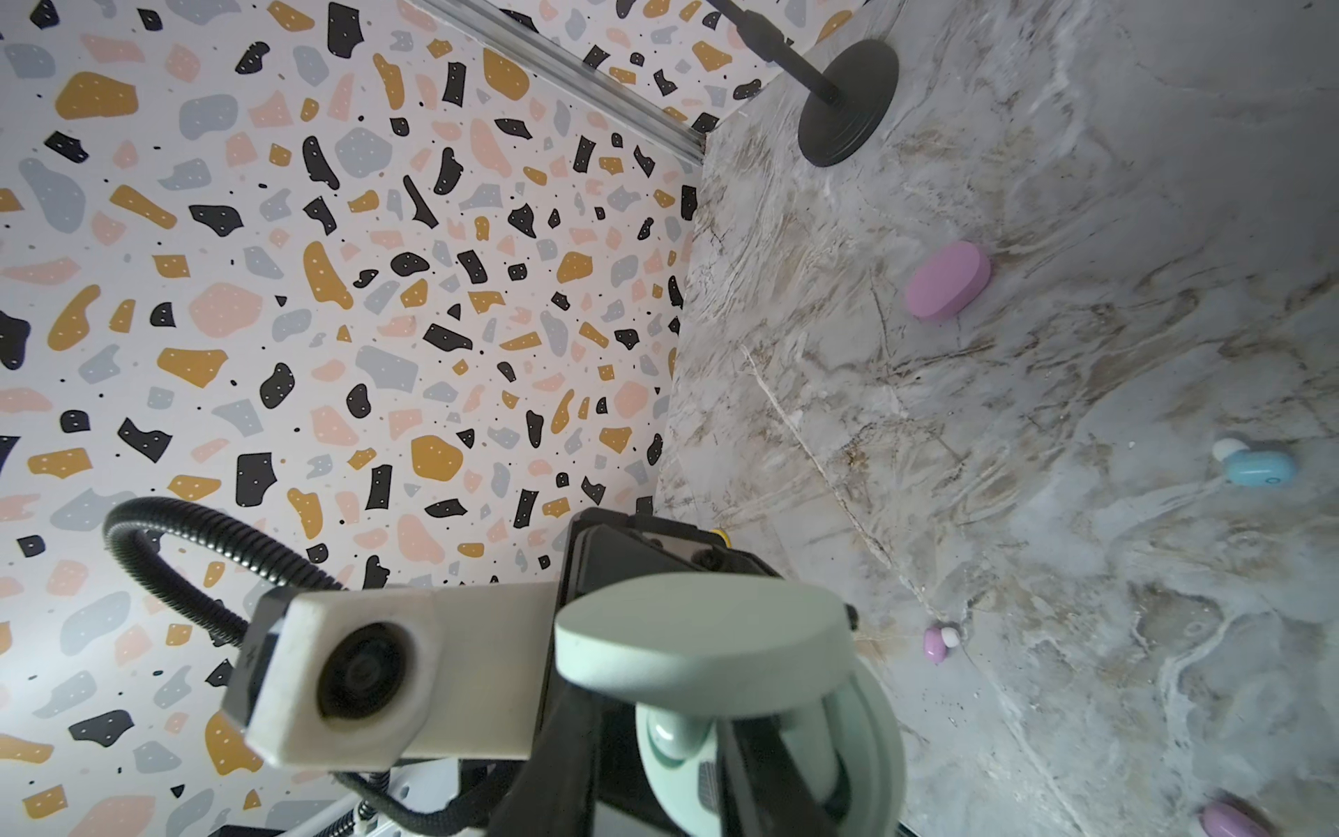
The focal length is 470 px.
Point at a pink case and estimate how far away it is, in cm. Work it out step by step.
Location: (950, 277)
Edge pixels: (925, 261), (967, 303)
Size in the image = √((967 - 925)² + (303 - 261)²) = 59 px
Actual size ≈ 4.5 cm
Depth = focal length · actual size / size in the image = 470 · 4.5 / 59 = 35.8 cm
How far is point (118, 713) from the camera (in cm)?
47.4
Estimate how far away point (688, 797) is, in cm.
9.3
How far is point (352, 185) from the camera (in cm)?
56.9
